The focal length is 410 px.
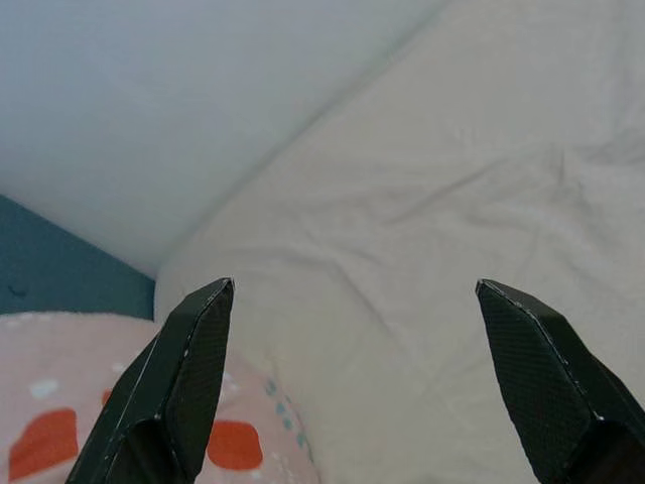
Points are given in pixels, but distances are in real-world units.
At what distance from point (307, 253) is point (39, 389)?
0.409 meters

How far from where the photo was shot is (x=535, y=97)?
56.9 centimetres

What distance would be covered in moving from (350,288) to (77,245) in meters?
0.602

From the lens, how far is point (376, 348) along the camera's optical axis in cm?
50.2

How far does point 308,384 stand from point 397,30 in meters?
0.726

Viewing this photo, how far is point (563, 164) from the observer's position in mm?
481

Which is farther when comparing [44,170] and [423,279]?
[44,170]

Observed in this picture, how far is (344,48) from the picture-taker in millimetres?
840

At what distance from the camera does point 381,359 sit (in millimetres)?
491

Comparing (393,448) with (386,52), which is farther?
(386,52)

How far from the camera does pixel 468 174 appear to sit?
1.841 feet

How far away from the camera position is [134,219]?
0.884 m

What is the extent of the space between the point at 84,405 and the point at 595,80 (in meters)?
0.688

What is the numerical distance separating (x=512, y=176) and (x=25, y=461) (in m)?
0.566

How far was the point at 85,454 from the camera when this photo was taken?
66 mm

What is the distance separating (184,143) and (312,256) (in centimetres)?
38.7

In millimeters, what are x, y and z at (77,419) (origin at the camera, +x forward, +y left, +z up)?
(350, 212, -157)

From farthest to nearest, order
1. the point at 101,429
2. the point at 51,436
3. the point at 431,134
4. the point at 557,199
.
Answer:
the point at 431,134 > the point at 557,199 > the point at 51,436 > the point at 101,429

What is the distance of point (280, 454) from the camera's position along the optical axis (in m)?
0.434

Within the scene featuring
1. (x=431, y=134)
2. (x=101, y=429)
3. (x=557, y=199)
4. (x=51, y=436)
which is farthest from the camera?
(x=431, y=134)

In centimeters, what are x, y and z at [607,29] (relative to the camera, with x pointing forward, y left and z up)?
(55.9, -39.0, 28.4)

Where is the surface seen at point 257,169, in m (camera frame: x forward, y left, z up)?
(0.909, 0.145, 0.150)
